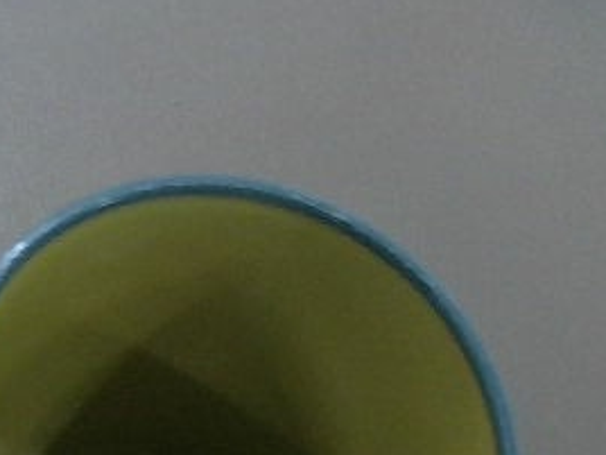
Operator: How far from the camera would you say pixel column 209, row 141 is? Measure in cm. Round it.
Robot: Approx. 30 cm.
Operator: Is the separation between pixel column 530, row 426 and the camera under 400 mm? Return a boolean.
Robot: True
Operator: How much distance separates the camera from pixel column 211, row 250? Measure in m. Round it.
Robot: Approx. 0.17 m.
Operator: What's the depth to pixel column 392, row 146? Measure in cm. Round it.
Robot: Approx. 32 cm.
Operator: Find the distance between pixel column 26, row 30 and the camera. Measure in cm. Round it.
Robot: Approx. 30 cm.
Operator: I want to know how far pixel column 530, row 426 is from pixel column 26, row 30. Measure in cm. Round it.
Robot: Approx. 17 cm.
